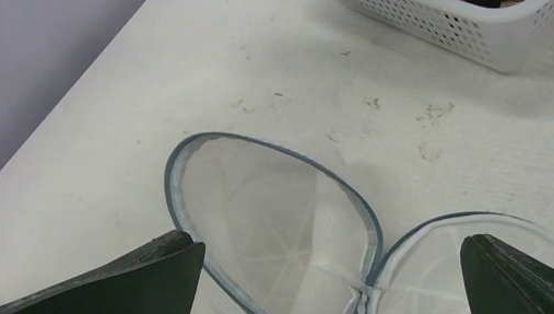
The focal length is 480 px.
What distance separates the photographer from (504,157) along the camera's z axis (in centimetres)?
38.9

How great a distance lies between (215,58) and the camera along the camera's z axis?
667 millimetres

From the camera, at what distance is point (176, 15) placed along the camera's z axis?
0.789 m

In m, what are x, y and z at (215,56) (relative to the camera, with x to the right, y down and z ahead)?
(-0.081, -0.136, 0.672)

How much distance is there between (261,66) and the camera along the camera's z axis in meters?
0.615

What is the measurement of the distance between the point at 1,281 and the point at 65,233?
90 mm

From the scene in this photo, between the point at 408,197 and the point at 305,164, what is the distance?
4.18 inches

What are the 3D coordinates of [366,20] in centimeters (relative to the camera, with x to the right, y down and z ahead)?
(11.1, -16.7, 58.1)

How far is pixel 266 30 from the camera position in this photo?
2.163ft

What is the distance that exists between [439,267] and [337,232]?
8.3 centimetres

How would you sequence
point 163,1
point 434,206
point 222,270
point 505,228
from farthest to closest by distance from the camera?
point 163,1 > point 434,206 > point 505,228 > point 222,270

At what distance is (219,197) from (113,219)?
24.2cm

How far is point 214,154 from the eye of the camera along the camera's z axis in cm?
36.2

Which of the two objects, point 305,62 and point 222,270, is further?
point 305,62

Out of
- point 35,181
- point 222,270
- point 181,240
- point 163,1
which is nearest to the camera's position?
point 181,240

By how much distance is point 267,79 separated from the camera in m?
0.594

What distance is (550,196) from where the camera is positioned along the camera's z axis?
351 mm

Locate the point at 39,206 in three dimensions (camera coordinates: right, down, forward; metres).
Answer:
(-0.298, 0.064, 0.640)

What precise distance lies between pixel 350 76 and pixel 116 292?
46.5 cm

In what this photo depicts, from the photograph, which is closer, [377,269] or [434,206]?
[377,269]

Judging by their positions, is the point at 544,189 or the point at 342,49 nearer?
the point at 544,189

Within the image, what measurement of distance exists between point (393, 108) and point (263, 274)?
0.208 meters

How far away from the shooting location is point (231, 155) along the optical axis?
36.8cm
